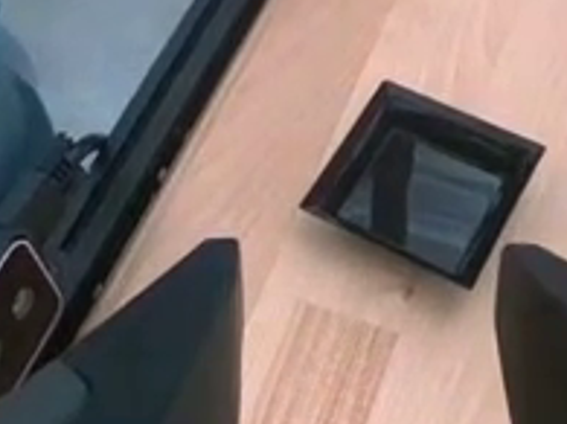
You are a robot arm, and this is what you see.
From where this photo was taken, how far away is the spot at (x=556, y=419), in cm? Approximately 9.1 cm.
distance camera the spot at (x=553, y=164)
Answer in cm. Approximately 33.3 cm.
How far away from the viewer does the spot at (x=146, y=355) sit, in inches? Approximately 3.0 in.
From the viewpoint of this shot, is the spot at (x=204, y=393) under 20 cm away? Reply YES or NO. YES.
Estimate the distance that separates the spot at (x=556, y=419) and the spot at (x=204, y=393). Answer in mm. Approximately 34 mm.
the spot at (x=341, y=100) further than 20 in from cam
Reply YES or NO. NO.
